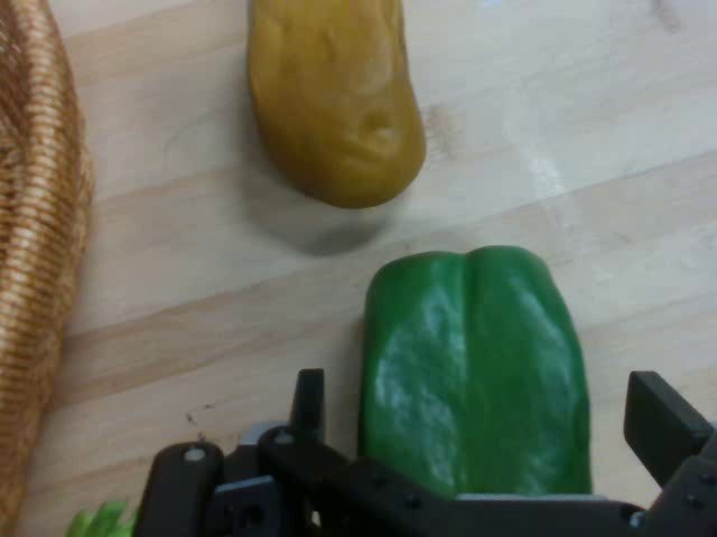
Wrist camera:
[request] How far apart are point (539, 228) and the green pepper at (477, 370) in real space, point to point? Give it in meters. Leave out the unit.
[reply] 0.083
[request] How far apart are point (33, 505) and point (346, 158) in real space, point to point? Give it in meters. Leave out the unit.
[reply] 0.157
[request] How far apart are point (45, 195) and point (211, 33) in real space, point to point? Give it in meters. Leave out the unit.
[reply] 0.121
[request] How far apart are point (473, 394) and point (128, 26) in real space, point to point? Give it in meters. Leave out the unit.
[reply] 0.199
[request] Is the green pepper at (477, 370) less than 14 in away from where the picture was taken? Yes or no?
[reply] yes
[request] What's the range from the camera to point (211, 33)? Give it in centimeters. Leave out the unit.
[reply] 26.6
